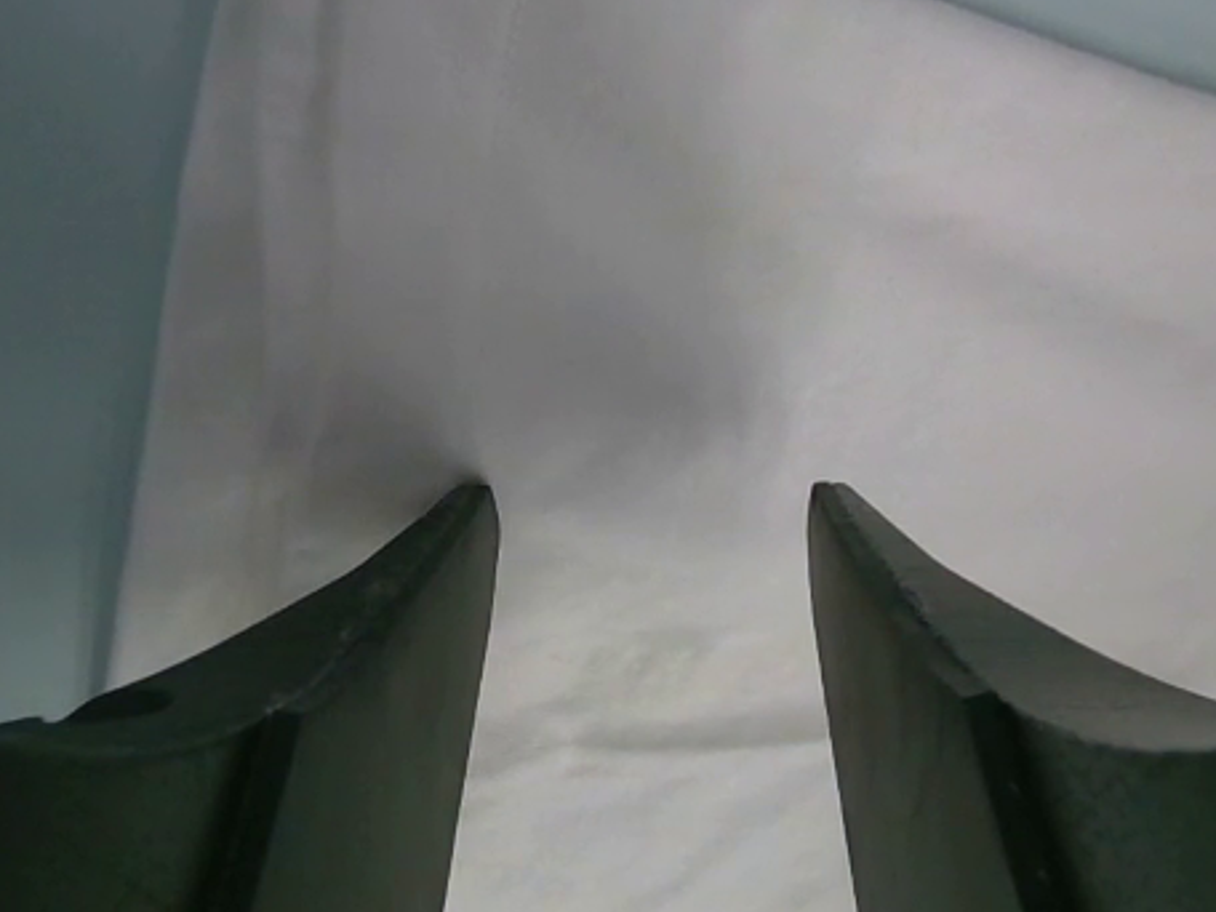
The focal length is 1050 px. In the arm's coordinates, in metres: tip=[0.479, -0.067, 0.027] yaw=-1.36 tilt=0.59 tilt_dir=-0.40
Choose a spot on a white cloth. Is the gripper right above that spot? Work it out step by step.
White cloth: pixel (606, 204)
Going straight down, the gripper lands at: (622, 478)
Gap right in the picture: about -0.002 m
Gap up in the picture: about 0.043 m
Picture right, in the arm's axes = (cos(yaw), sin(yaw)) = (cos(-1.36), sin(-1.36)) = (0.209, -0.978)
Picture up, in the arm's axes = (-sin(yaw), cos(yaw)) = (0.978, 0.209)
Move = gap right * picture right + gap up * picture up = -0.002 * (0.209, -0.978) + 0.043 * (0.978, 0.209) = (0.042, 0.011) m
New position = tip + move = (0.479, -0.067) + (0.042, 0.011) = (0.521, -0.056) m
Length of the move = sqrt(0.042^2 + 0.011^2) = 0.043 m
Lined up (within 0.02 m)? 0.043 >= 0.02, so no
